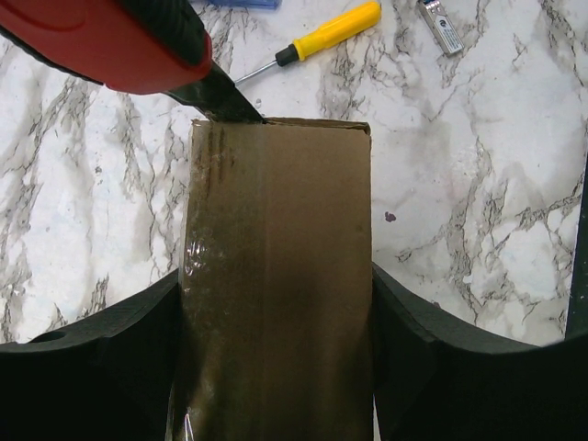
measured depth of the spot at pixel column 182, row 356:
4 inches
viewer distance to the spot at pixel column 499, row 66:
12 inches
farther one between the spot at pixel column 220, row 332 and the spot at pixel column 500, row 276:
the spot at pixel column 500, row 276
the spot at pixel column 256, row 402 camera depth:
4 inches
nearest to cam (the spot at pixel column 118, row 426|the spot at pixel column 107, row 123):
the spot at pixel column 118, row 426
